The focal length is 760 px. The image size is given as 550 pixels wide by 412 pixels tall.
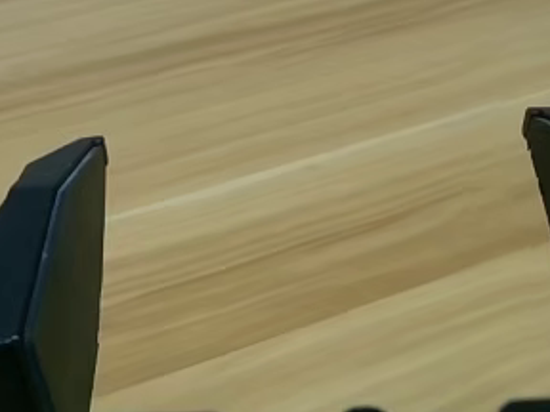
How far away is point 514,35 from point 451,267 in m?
0.153

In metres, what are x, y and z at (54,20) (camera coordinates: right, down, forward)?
(-0.116, -0.098, 0.384)

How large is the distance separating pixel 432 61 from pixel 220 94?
10.0 cm

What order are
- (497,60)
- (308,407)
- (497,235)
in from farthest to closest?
(497,60)
(497,235)
(308,407)

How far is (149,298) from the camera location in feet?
0.856

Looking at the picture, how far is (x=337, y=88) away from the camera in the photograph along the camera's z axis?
1.110ft

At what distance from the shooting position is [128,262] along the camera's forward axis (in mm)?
272

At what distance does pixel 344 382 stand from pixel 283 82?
0.499ft

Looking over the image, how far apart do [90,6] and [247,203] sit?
0.171 metres

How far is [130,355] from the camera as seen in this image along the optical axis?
24.5 cm

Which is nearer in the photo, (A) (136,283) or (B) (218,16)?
(A) (136,283)

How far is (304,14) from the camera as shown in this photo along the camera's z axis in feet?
1.251

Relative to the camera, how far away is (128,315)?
256 mm

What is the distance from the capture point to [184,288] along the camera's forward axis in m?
0.263

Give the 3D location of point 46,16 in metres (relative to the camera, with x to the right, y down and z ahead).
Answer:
(-0.121, -0.100, 0.386)

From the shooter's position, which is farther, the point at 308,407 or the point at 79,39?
the point at 79,39

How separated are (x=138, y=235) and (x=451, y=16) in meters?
0.200

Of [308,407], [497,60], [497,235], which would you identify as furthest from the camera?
[497,60]

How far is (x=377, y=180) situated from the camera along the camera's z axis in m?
0.299

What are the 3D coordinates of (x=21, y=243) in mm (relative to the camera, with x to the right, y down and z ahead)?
(-30, 4, 89)

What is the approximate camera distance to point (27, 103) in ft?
1.098

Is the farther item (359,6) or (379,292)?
(359,6)

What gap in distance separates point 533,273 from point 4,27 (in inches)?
11.01
